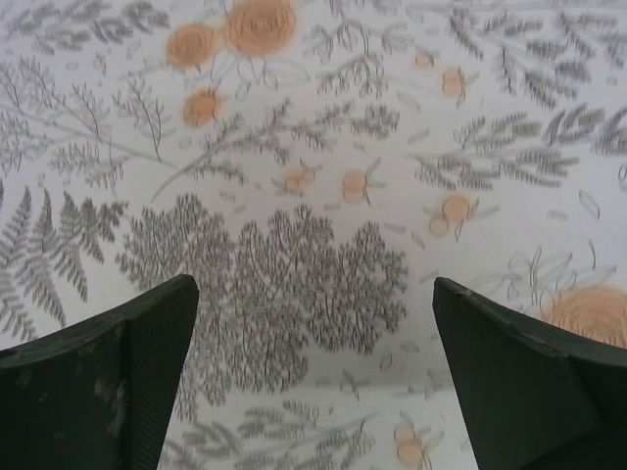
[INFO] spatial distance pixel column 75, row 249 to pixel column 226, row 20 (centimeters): 15.0
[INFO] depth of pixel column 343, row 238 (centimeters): 18.0
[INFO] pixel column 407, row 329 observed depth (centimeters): 16.9
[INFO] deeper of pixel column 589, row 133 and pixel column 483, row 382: pixel column 589, row 133
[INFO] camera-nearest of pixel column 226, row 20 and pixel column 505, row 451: pixel column 505, row 451
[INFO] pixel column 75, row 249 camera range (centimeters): 20.3
